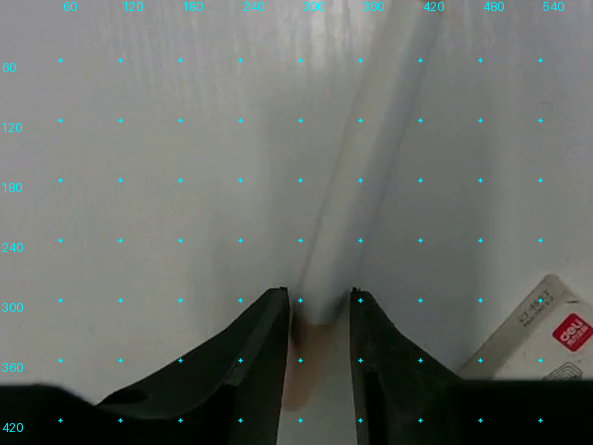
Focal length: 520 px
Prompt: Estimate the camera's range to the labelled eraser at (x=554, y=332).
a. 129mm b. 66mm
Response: a.

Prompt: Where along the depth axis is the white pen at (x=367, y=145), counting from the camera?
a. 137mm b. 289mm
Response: a.

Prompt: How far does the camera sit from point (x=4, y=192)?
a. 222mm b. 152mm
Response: b.

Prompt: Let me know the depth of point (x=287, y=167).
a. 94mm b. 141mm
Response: b.

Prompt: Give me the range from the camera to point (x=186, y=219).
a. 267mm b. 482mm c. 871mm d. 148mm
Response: d.

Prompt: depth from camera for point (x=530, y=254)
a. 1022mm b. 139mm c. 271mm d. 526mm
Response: b.

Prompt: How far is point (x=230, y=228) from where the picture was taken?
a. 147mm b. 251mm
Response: a.

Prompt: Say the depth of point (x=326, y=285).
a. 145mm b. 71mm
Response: a.

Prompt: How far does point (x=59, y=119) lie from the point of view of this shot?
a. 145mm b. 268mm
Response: a.

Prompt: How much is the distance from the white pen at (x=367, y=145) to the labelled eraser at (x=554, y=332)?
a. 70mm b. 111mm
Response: a.

